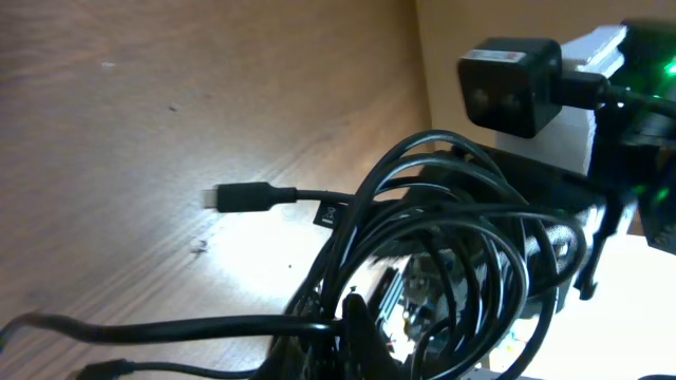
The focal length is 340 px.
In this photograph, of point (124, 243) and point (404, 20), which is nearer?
point (124, 243)

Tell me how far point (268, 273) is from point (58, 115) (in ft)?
0.81

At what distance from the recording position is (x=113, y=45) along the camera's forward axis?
0.25 metres

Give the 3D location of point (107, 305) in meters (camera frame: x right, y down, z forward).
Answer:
(-0.172, 0.085, 0.252)

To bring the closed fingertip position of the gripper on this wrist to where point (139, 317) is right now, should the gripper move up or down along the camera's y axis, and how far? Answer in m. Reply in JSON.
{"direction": "down", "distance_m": 0.068}

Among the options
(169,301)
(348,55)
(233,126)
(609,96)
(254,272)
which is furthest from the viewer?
(348,55)

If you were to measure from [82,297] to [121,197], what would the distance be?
74mm

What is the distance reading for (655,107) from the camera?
6.99 inches

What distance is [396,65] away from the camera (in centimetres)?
65.5

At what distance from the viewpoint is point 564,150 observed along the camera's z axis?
0.603ft

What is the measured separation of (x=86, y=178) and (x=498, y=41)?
0.893ft

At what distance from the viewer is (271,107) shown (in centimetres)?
38.3

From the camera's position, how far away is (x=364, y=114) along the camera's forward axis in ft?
1.84

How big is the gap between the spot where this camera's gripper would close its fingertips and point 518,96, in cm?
13.4

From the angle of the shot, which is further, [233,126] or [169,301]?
[233,126]

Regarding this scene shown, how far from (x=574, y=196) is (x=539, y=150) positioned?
0.04m

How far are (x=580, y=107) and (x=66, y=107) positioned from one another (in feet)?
0.99

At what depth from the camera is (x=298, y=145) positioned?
42.6 cm

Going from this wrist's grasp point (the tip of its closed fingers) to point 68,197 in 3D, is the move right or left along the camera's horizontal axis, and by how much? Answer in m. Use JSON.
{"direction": "left", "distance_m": 0.181}

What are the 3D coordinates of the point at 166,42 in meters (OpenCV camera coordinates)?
(-0.141, -0.121, 0.277)

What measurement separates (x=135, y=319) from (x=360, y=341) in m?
0.27

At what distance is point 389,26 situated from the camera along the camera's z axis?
61.8 centimetres

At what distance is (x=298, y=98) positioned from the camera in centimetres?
42.1

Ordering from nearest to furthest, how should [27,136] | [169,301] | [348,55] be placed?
[27,136] → [169,301] → [348,55]

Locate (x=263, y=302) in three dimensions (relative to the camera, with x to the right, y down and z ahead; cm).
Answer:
(-8.6, 12.8, 39.1)

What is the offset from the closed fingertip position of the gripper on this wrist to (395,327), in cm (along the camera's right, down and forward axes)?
(10.5, 21.7, 53.1)
